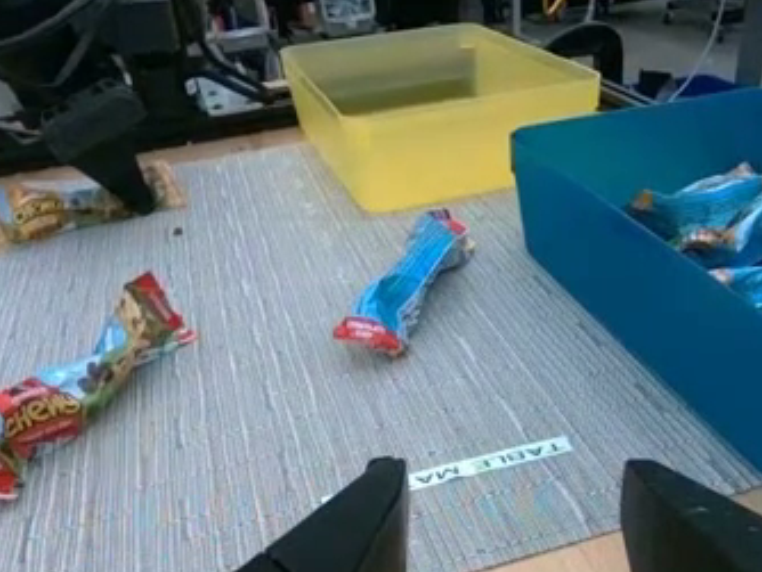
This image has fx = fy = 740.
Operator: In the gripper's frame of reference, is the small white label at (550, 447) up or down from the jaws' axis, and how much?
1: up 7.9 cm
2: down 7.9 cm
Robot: 2
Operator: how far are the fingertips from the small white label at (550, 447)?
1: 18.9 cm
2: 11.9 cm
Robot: 1
